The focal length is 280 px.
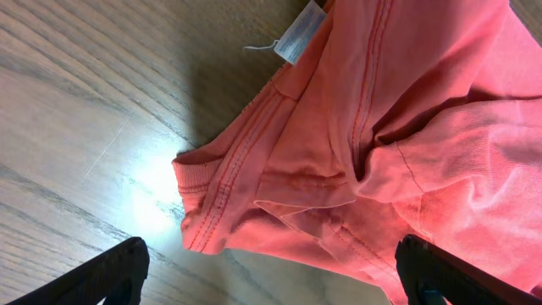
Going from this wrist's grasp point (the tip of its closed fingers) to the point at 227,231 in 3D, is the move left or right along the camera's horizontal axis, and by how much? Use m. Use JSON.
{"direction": "left", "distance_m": 0.027}

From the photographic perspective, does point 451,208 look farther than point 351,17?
Yes

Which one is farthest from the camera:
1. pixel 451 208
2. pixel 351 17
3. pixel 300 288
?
pixel 300 288

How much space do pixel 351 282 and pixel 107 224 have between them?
0.562 feet

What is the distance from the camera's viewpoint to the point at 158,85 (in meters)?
0.151

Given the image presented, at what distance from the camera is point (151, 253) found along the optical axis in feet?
0.575

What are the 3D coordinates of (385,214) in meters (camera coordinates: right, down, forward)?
(0.070, 0.039, 0.171)

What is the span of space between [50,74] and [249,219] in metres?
0.132

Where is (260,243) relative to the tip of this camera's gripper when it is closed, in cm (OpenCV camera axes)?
(-0.7, 2.4, 8.0)

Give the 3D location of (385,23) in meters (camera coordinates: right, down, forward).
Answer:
(0.058, -0.067, 0.140)

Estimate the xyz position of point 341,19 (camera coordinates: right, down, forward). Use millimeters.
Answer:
(35, -67, 138)

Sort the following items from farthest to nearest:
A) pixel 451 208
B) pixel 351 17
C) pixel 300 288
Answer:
1. pixel 300 288
2. pixel 451 208
3. pixel 351 17

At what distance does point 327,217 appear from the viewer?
0.551 feet

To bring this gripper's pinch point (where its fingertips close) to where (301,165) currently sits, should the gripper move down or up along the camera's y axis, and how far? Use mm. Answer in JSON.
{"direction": "up", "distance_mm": 27}

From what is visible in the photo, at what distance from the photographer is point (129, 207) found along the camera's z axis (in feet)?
0.543

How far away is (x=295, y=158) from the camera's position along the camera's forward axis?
6.17 inches

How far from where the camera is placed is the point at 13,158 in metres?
0.149

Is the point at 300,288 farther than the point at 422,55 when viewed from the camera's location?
Yes

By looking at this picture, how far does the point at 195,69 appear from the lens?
151 millimetres

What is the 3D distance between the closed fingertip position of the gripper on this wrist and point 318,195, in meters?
0.070

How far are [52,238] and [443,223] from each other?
0.767ft

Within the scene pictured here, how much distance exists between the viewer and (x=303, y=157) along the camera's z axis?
6.15 inches

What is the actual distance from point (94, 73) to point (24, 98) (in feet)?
0.125

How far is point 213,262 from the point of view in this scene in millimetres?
183

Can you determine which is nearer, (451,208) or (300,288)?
(451,208)

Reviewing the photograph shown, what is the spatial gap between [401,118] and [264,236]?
10.7cm

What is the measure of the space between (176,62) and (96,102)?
48 mm
